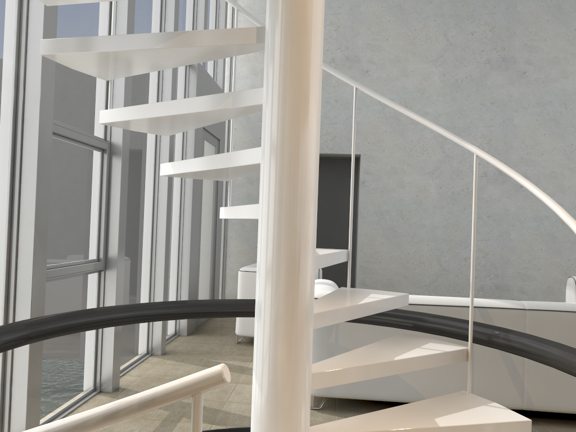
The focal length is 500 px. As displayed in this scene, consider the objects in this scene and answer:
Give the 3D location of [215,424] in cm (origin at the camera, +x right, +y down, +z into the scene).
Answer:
(-40, 116, 276)

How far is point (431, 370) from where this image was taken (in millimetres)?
2952

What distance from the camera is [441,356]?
2134 millimetres

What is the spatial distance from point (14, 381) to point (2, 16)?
165 centimetres

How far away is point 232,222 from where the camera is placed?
6.86m

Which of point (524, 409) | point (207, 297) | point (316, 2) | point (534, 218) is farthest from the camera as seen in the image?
point (534, 218)

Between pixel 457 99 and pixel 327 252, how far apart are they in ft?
16.8

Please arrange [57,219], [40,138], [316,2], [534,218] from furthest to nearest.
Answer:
1. [534,218]
2. [57,219]
3. [40,138]
4. [316,2]

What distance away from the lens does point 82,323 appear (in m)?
2.22

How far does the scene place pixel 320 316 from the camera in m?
1.87

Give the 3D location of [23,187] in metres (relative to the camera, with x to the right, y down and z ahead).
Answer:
(-1.23, -0.13, 2.32)

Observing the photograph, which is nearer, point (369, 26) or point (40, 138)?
point (40, 138)

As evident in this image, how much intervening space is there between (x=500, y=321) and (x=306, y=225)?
1850mm

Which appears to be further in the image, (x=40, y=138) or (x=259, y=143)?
(x=259, y=143)

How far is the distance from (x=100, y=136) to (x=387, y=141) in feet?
14.3

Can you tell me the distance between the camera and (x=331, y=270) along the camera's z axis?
23.2 feet

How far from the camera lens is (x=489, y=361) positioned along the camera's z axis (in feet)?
9.60

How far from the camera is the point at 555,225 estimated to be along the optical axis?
6.48 metres

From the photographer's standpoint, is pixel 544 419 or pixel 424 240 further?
pixel 424 240

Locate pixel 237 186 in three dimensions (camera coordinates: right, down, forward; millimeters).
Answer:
(-693, -407, 6867)

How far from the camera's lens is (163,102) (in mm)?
2004

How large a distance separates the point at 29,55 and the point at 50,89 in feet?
0.55

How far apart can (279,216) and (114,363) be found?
7.13 ft
